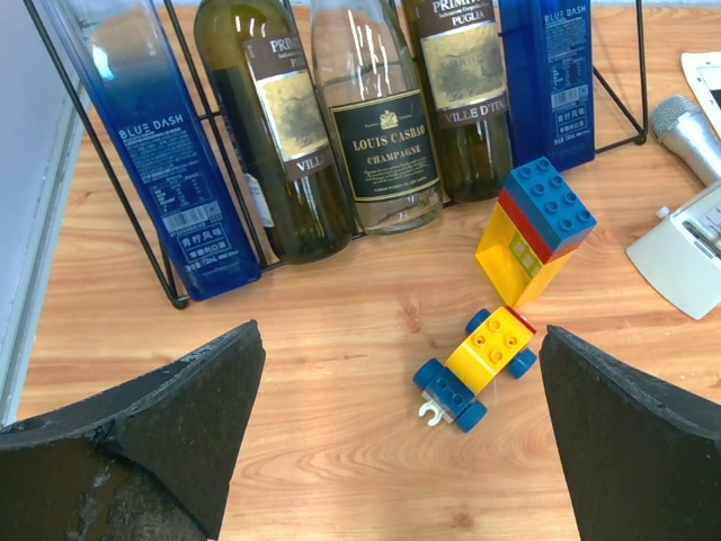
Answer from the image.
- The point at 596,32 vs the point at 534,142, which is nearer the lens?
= point at 534,142
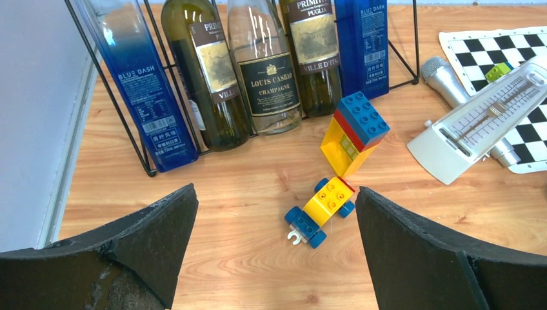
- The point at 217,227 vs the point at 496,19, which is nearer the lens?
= point at 217,227
